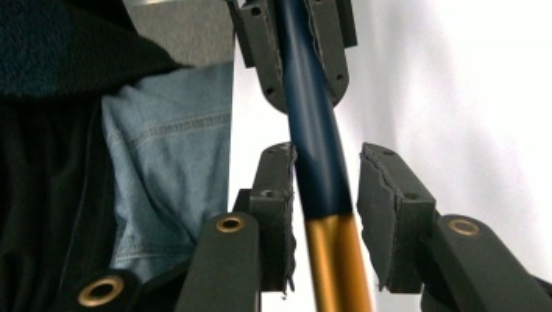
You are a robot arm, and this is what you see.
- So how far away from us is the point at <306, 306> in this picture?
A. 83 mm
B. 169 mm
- B
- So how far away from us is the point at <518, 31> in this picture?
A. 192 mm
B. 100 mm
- A
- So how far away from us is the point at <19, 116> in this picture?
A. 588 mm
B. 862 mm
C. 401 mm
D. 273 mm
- D
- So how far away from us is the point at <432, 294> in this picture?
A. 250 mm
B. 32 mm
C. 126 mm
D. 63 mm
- D
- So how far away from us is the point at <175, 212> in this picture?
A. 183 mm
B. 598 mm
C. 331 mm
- C
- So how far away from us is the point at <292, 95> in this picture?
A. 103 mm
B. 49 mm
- A
